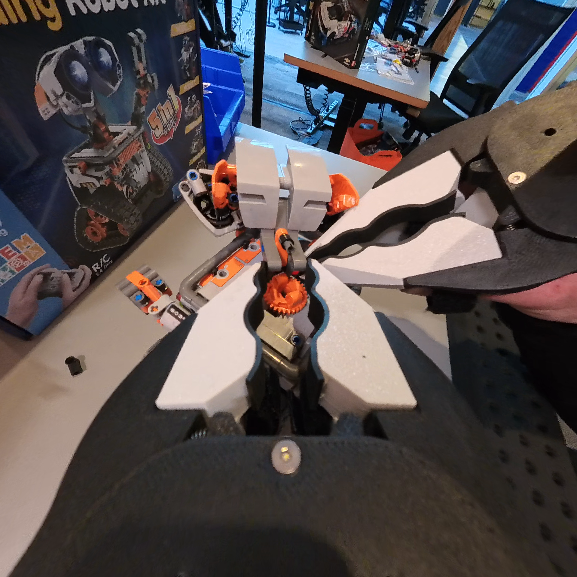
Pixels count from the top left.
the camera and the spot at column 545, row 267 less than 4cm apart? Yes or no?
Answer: no
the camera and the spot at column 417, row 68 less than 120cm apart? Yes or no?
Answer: no
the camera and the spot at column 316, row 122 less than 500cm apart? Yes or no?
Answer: yes
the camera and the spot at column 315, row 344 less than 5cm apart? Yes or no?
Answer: no
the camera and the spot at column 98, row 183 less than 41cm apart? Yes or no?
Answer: yes
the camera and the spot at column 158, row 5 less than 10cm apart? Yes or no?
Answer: no
